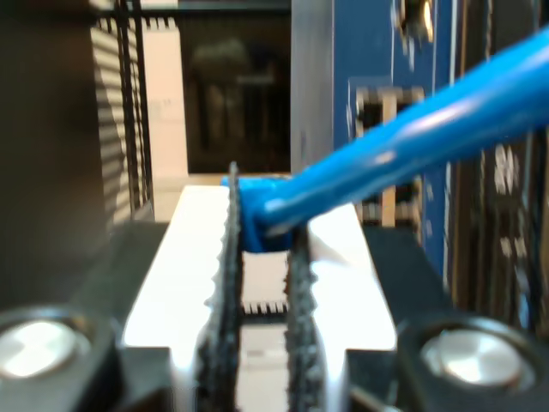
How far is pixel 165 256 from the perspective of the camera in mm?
84

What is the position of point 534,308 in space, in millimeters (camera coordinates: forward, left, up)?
(196, -95, -39)

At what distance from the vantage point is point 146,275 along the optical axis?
7.9cm

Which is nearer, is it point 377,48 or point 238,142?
point 377,48

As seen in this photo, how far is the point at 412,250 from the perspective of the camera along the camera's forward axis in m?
0.088

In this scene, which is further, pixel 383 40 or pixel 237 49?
pixel 237 49

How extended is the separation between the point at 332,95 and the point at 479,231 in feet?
0.250

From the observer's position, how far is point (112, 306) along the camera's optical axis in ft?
0.236

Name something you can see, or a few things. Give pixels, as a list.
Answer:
- cable (412, 130)

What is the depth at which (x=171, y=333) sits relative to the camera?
6.7 cm

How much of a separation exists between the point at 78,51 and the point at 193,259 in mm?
332

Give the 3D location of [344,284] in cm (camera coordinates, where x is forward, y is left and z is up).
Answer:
(7.8, -0.9, -1.2)

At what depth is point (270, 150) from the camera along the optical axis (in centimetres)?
262.7

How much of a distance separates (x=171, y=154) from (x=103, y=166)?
6.632ft

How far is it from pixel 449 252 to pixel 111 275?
157mm

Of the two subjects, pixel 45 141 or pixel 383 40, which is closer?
pixel 383 40

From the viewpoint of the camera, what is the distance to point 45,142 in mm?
308

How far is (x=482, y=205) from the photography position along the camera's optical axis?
19.8 cm
